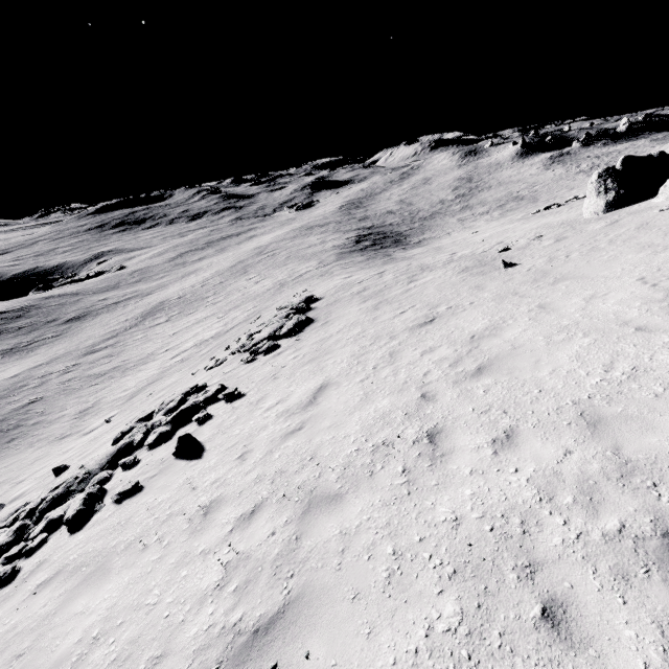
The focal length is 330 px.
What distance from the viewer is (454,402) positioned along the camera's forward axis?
6.27 meters

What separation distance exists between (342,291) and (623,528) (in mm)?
18813

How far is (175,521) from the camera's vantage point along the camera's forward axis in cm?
623

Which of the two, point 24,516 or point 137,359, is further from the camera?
point 137,359

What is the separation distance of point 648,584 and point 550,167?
9205 centimetres

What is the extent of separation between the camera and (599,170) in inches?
703

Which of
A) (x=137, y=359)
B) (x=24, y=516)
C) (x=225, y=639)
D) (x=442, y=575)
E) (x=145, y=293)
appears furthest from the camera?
(x=145, y=293)

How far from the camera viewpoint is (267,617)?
3.76 m

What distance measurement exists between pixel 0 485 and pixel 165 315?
24.3m

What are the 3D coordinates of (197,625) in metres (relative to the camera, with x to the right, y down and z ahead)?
(-1.65, 3.51, 4.03)

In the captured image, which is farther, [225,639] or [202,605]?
[202,605]

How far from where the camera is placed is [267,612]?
12.5 ft

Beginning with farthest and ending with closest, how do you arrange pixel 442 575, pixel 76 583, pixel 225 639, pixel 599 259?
pixel 599 259, pixel 76 583, pixel 225 639, pixel 442 575

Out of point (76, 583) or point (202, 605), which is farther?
point (76, 583)

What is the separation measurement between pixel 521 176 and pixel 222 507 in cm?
8987

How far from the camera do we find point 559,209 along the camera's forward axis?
1194 inches

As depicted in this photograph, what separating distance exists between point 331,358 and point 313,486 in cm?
576

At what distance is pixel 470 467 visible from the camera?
4660 mm

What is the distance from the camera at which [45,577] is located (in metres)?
6.34

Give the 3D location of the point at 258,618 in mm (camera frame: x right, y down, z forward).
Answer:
(-858, 3215, 3789)

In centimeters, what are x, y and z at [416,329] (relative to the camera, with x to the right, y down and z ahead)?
(264, -15, 1078)

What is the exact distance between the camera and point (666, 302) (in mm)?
6863

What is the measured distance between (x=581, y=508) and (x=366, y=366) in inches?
241
